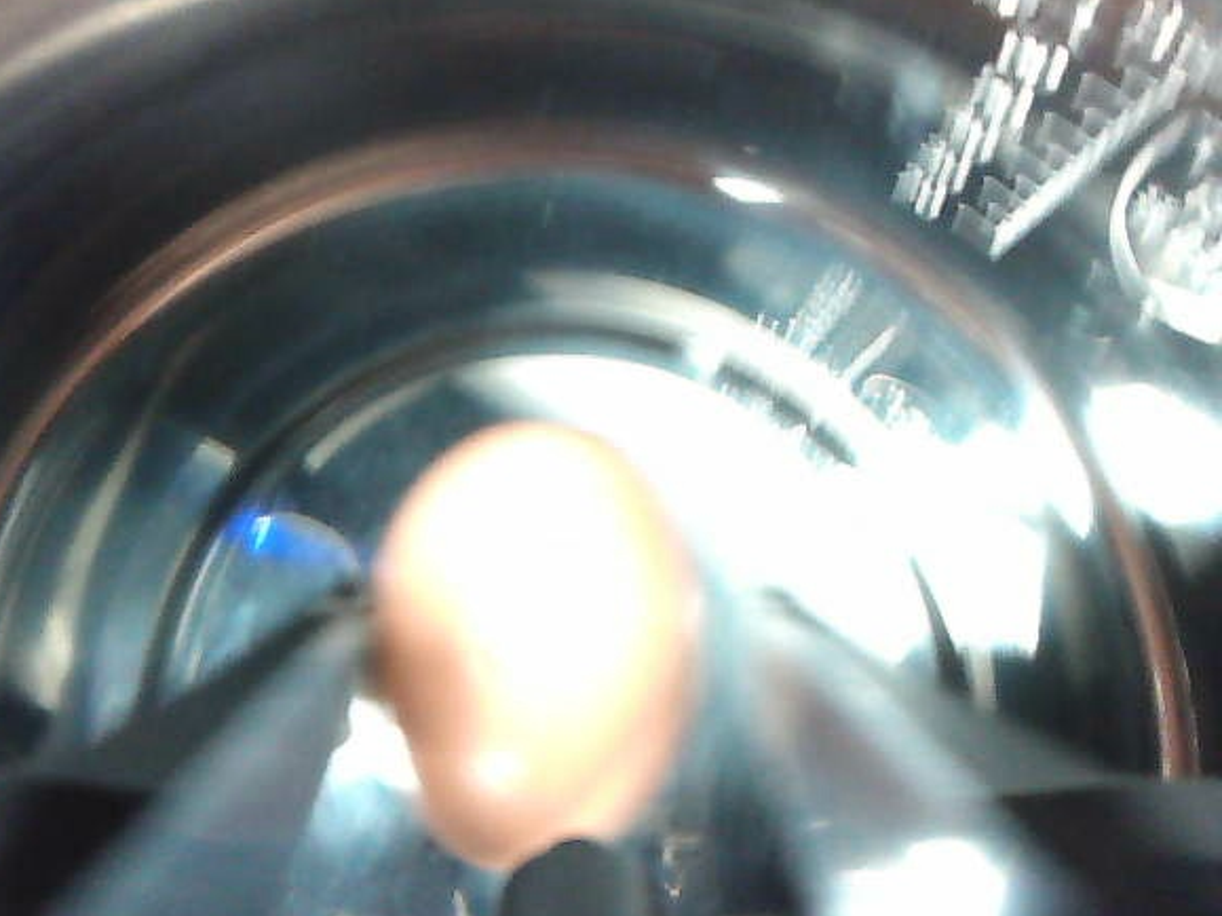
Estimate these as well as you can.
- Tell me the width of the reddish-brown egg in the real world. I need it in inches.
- 1.8 inches
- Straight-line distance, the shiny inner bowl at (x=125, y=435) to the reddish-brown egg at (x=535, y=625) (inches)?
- 3.7 inches
